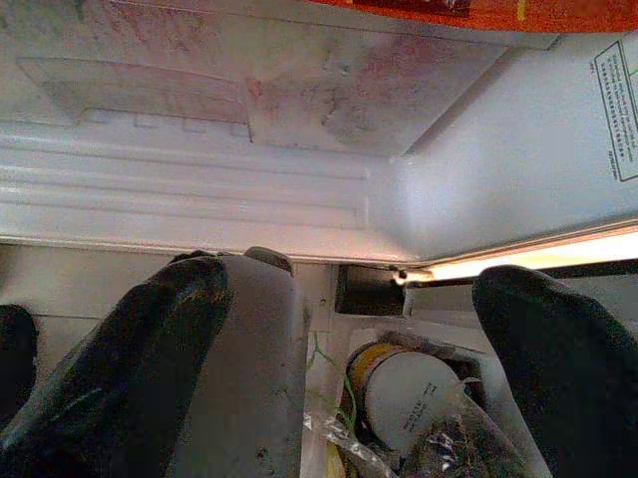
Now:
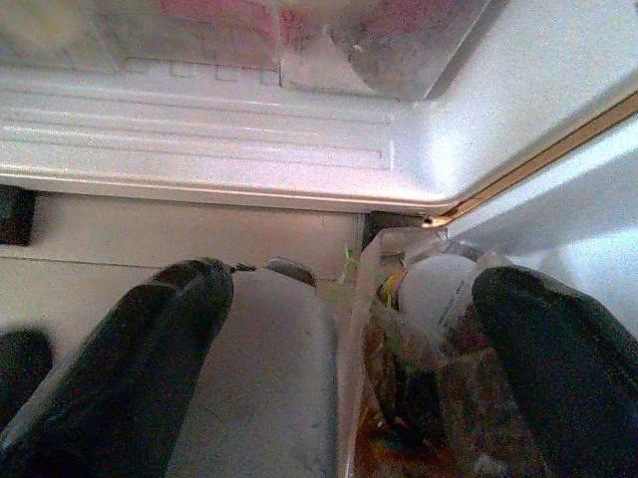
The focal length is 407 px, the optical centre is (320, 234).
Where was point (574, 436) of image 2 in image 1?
on the gripper
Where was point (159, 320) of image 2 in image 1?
on the gripper
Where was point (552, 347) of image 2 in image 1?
on the gripper
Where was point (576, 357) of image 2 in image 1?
on the gripper
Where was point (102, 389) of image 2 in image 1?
on the gripper
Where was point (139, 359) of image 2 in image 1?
on the gripper
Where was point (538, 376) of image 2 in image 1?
on the gripper
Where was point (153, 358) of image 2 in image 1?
on the gripper
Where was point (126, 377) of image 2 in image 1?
on the gripper
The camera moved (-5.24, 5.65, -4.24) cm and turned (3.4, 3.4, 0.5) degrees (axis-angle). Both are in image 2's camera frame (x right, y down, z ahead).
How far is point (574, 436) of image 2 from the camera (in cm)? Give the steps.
Match in image 1: it moves with the camera, so can't triangulate
Depth by eye: about 6.9 cm
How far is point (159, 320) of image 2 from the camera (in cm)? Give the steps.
Match in image 1: it moves with the camera, so can't triangulate
Depth by eye: about 6.8 cm
